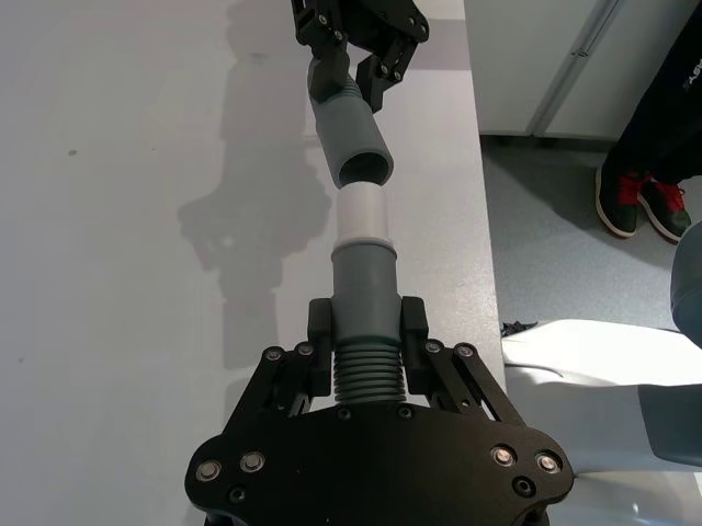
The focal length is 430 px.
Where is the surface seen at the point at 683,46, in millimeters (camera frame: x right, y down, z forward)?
(713, -467, 915)

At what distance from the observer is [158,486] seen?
0.666 feet

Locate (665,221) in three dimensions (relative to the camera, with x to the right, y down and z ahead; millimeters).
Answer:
(894, -122, 1212)

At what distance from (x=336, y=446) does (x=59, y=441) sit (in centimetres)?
17.1

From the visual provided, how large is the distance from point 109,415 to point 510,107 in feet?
3.973

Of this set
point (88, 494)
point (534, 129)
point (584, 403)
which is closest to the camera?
point (88, 494)

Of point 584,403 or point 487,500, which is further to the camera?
point 584,403

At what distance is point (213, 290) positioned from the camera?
26.5 cm

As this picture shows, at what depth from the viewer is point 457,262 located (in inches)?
11.73

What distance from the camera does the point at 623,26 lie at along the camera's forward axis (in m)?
0.948

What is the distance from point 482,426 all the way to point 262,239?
0.686 feet

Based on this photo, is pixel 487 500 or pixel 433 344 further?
pixel 433 344

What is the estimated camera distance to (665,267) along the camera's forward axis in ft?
3.903

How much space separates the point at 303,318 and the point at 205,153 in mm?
152

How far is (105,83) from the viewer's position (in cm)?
35.0

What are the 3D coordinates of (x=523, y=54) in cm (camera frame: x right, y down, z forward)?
(41.2, -50.0, 101.5)

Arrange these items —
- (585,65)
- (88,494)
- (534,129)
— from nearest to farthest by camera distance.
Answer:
(88,494)
(585,65)
(534,129)

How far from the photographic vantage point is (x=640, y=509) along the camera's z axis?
0.624m

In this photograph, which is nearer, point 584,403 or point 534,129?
point 584,403

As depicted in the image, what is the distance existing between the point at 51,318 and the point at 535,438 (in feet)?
0.817

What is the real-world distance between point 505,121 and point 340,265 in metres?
1.200

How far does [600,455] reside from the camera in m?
0.601

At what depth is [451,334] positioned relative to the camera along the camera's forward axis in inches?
10.70
